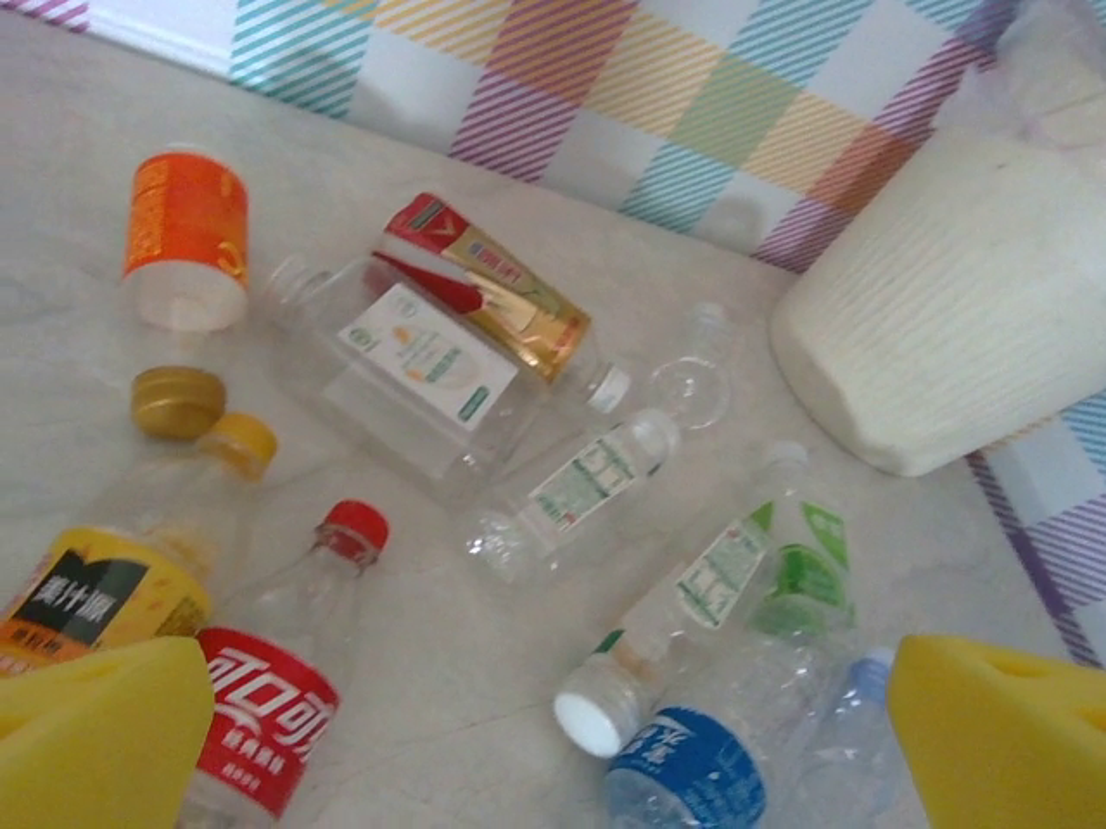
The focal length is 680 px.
To close the gap between the yellow label @ column 104, row 596 and the white cap @ column 609, row 387 by moving only the yellow label @ column 104, row 596, which way should the arm slide it in the image, right or left?
=> right
To make the yellow label @ column 104, row 596's bounding box enclose the white cap @ column 609, row 387 as well, do you extend it on the right or left side?
=> right
Approaching the orange label @ column 185, row 239 to sweep it over to the white label @ column 415, row 363: come at it from the right or left, in camera terms?
=> left
To get the red label @ column 277, row 700 out of the picture by the shortest sideways route, do I slide it left or right?
=> left
If tape were laid horizontally from the left edge of the picture, which would it reach using less tape, the white label @ column 415, row 363 or the green label @ column 802, row 572?
=> the white label
If the image is given a quarter turn counterclockwise, would the green label @ column 802, row 572 end up above or below the orange label @ column 185, row 239?
=> above
